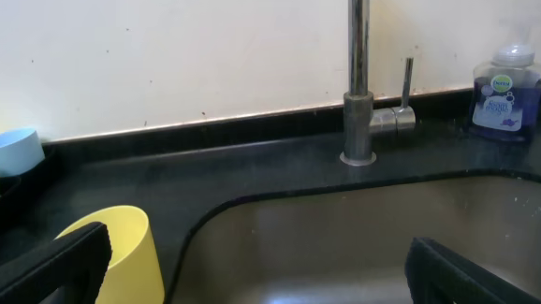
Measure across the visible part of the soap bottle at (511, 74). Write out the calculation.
True size ≈ 16.5 cm
Opposite edges: (492, 139), (526, 25)
Size in the image = √((526 − 492)² + (139 − 25)²) = 119 px
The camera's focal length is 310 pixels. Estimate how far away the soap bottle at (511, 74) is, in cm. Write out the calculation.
Distance from the camera = focal length × true size / size in the image = 310 × 16.5 / 119 = 43.0 cm
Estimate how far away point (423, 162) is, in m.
0.41
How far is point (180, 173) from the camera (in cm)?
47.8
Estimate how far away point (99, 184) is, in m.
0.48
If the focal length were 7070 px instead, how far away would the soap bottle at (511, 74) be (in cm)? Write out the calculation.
Distance from the camera = focal length × true size / size in the image = 7070 × 16.5 / 119 = 980.3 cm
